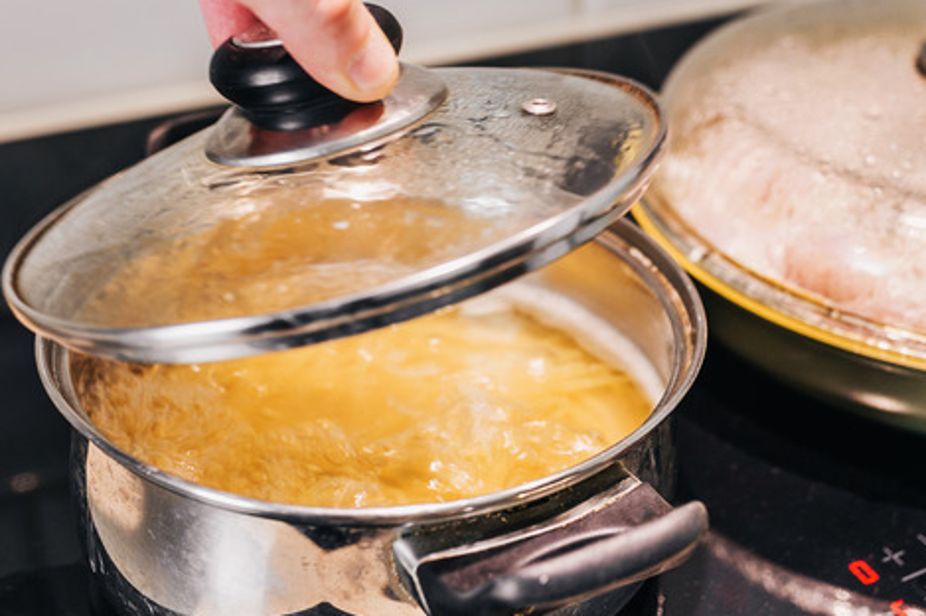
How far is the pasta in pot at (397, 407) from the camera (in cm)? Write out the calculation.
Opposite edges: (128, 454), (634, 382)
Real size ≈ 22.3 cm
Size in the image = √((634 - 128)² + (454 - 382)²) = 511 px
Focal length ≈ 1320 px
Distance = focal length × real size / size in the image = 1320 × 22.3 / 511 = 57.6 cm
